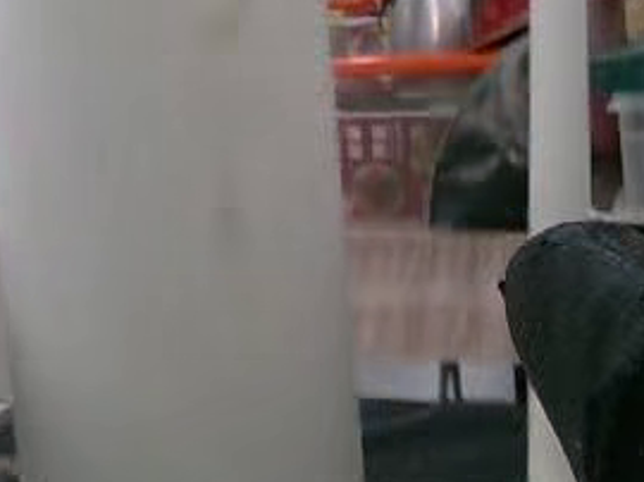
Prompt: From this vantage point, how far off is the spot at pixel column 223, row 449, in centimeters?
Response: 8.7 centimeters

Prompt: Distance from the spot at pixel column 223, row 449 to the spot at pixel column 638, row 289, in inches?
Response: 1.5 inches

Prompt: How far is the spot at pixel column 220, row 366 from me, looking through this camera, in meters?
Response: 0.085 meters

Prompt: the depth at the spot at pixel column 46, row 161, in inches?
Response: 3.2 inches

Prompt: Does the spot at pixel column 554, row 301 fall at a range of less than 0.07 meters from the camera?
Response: no

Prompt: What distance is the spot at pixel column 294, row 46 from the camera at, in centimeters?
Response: 8.1 centimeters

